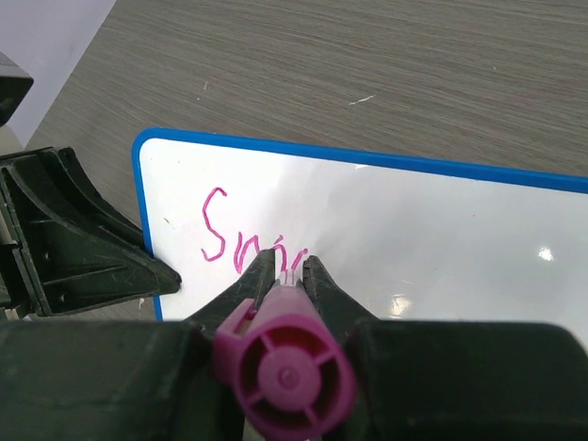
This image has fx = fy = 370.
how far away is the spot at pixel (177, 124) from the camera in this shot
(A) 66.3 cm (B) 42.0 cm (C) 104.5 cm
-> B
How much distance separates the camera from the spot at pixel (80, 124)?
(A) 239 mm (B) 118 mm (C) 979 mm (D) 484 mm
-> D
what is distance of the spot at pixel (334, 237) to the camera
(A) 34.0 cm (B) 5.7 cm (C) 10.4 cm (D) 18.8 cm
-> D
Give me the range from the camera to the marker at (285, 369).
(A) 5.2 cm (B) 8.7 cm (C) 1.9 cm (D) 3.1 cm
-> A
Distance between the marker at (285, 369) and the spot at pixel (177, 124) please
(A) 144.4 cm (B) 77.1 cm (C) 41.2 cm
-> C
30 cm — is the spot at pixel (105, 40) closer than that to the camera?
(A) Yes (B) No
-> B
